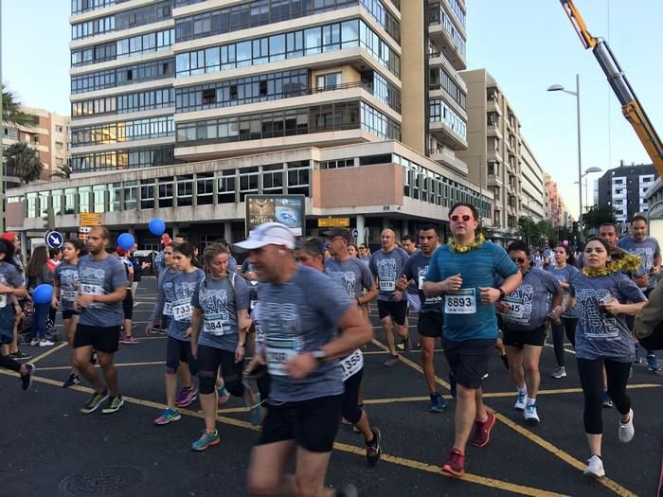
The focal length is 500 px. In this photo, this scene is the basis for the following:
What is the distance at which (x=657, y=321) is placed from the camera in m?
2.35

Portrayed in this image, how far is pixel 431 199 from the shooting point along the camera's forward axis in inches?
1565

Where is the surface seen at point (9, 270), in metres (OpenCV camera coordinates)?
(-3.94, 0.27, 6.10)

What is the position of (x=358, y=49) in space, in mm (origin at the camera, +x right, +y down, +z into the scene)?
(1930, -14221, 35594)

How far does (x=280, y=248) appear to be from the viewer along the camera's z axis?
8.84ft

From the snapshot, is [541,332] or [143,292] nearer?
[541,332]

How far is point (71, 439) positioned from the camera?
478 centimetres

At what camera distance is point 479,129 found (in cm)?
6028

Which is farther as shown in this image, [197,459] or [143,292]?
[143,292]

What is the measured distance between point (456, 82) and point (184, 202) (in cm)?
2925

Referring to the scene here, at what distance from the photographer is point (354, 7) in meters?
35.3

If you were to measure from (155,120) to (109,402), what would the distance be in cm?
5060

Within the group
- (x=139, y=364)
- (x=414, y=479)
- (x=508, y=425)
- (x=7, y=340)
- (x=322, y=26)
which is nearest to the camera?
(x=414, y=479)

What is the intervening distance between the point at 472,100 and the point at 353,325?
64.1 m

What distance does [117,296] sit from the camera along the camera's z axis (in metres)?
5.27

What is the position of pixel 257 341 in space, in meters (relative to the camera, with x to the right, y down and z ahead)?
(-0.57, 0.71, 3.83)

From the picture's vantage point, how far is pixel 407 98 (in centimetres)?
4306

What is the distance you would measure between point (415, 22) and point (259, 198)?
2878 cm

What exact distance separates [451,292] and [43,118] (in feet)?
275

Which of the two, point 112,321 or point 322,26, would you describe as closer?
point 112,321

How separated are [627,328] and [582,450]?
1.17 meters

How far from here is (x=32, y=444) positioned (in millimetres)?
4691

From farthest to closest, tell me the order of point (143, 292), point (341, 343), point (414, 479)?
point (143, 292), point (414, 479), point (341, 343)
